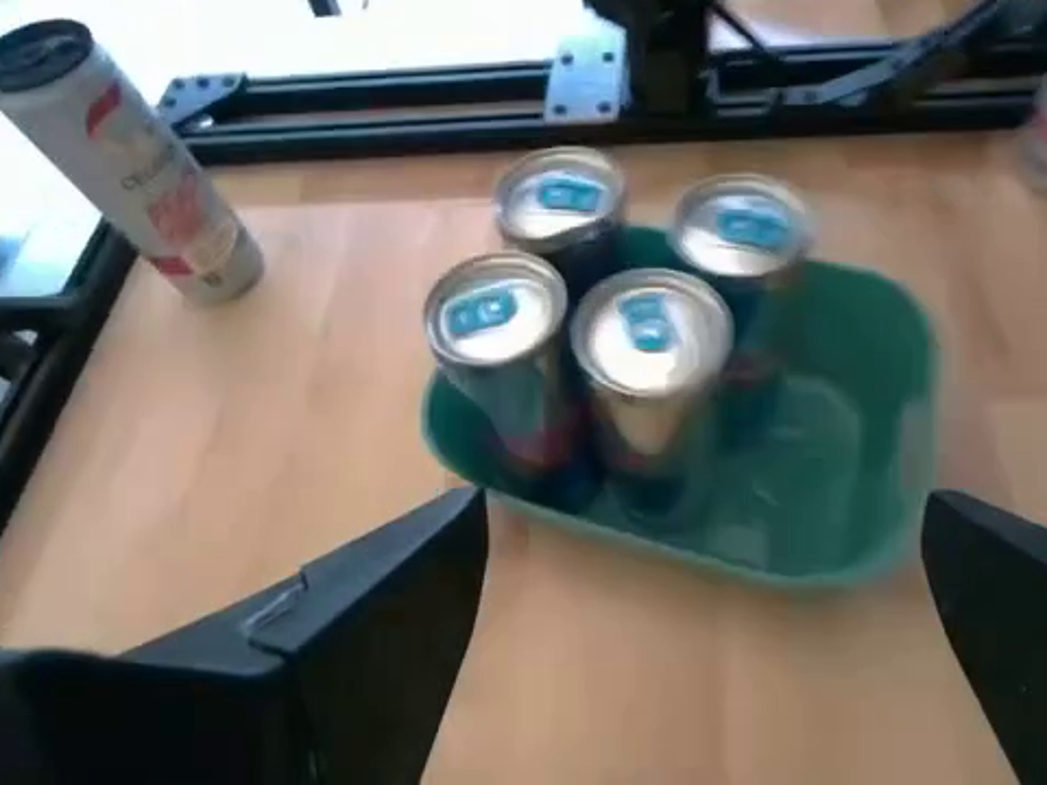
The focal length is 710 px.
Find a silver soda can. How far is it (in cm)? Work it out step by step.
Pixel: (49, 75)
Endpoints: (88, 196), (163, 123)
Apparent size = √((163 − 88)² + (196 − 123)²) = 105 px
Actual size ≈ 5.3 cm
Distance from the camera = focal length × actual size ÷ apparent size = 710 × 5.3 ÷ 105 = 35.8 cm
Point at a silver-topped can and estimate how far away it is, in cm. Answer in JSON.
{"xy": [561, 188], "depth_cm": 27.9}
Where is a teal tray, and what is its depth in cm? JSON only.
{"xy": [819, 491], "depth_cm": 34.7}
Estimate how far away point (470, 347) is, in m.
0.24
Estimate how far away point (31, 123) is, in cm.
33.1
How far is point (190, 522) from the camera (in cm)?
36.9
